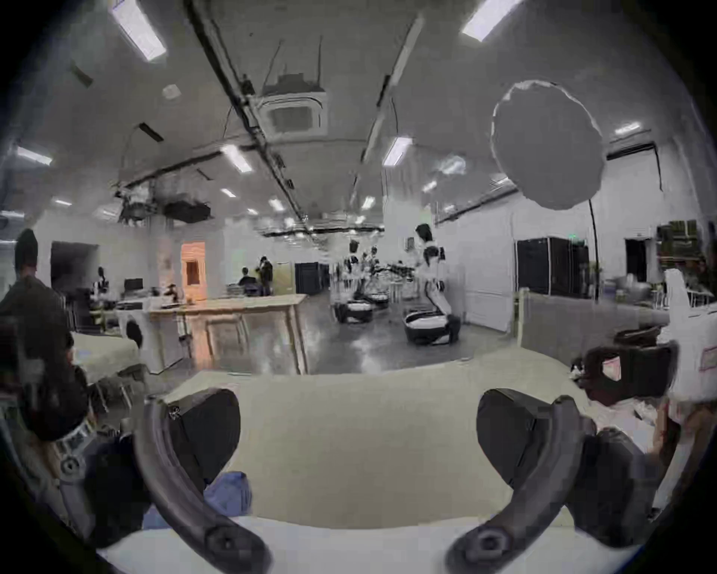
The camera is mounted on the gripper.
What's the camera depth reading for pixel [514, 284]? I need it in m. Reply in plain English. It's roughly 2.33 metres from the lens.
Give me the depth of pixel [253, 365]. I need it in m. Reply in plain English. Maybe 2.18 metres.
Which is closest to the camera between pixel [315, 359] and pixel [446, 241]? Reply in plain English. Pixel [315, 359], it seems.
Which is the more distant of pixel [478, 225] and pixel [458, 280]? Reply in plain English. That's pixel [458, 280].
